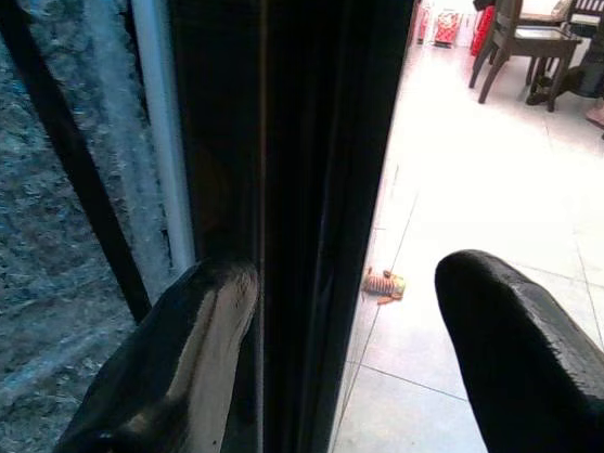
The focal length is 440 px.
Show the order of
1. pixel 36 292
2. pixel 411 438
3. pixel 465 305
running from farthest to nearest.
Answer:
pixel 411 438 → pixel 36 292 → pixel 465 305

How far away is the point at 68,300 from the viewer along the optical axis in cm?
16.6

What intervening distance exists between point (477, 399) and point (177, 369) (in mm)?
57

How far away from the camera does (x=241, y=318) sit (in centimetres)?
9.3

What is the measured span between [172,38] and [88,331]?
0.127 metres

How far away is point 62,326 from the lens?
6.85 inches

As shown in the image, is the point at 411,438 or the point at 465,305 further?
the point at 411,438

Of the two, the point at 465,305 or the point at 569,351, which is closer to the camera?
the point at 569,351

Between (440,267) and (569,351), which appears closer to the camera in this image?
(569,351)

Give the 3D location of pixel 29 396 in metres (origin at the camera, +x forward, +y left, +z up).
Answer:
(0.189, 0.117, -0.073)

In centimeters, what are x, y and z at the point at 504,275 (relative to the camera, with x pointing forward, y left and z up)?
(8.1, -3.8, -0.9)

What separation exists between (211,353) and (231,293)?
0.017 m

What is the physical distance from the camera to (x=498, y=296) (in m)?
0.076

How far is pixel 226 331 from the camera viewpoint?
79 mm

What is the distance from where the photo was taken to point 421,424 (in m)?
0.909

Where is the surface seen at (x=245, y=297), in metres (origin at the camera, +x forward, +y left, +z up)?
(0.095, 0.012, -0.016)

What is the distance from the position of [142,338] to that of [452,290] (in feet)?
0.214

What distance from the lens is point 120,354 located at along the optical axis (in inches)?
2.64

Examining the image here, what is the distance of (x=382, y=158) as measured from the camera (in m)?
0.146

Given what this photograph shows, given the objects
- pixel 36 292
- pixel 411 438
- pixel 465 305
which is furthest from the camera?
pixel 411 438

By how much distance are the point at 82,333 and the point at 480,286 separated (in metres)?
0.160

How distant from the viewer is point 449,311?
0.099 m
